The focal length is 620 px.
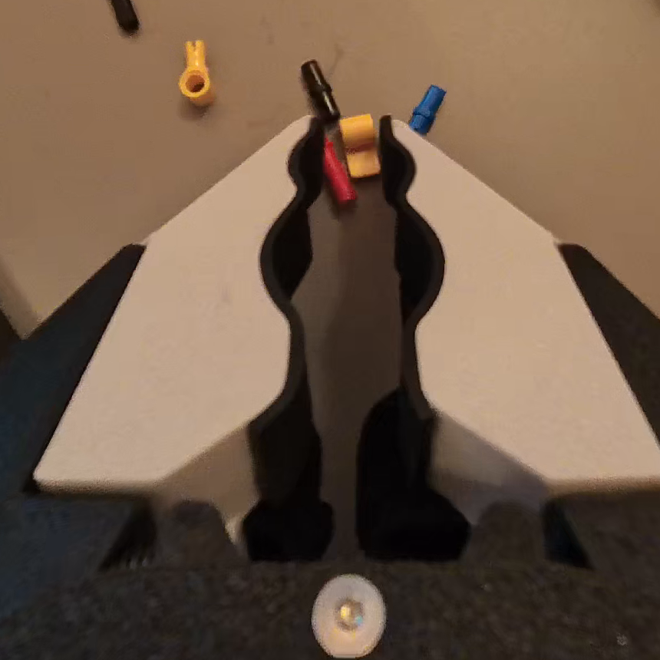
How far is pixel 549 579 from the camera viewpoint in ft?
0.187

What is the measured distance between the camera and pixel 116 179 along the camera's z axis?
15.4 centimetres

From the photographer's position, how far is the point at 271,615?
0.057 metres

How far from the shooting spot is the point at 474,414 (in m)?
0.073

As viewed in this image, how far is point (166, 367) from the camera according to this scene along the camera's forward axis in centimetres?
8.0

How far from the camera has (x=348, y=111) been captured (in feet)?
0.495

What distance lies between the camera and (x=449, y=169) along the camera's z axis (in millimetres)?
108
